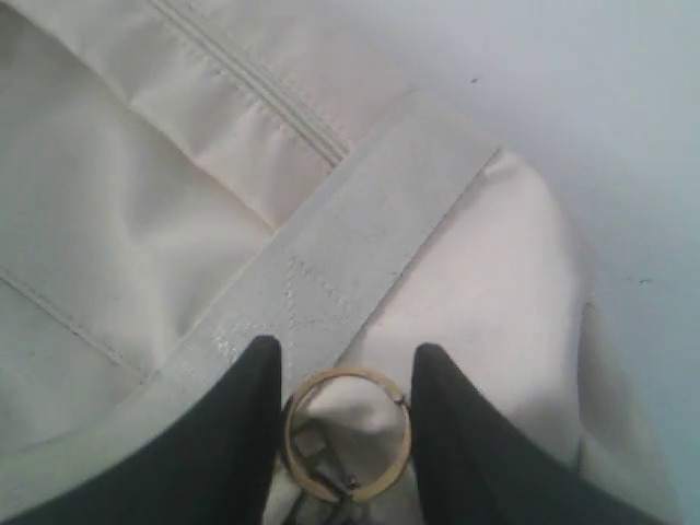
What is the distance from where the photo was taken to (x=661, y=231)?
25.2 cm

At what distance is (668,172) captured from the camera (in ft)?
0.83

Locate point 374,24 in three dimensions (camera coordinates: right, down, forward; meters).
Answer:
(0.013, -0.105, 0.265)

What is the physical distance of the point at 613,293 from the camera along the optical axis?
25.3 cm

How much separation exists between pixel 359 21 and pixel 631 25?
12.7 centimetres

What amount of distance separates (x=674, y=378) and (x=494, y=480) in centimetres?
22.7

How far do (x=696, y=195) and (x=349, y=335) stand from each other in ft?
0.61

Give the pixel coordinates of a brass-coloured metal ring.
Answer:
(348, 432)

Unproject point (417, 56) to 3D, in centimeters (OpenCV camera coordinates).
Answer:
(3.3, -8.9, 26.3)

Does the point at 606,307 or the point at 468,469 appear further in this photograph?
the point at 606,307

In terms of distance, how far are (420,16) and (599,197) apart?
0.399ft

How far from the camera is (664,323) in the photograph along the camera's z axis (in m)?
0.25

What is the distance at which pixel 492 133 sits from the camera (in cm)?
25.9

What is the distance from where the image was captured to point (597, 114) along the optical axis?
255mm

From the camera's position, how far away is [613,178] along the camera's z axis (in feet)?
0.83

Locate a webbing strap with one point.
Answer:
(361, 230)

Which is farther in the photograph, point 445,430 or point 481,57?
point 481,57

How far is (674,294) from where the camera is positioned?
0.25 metres
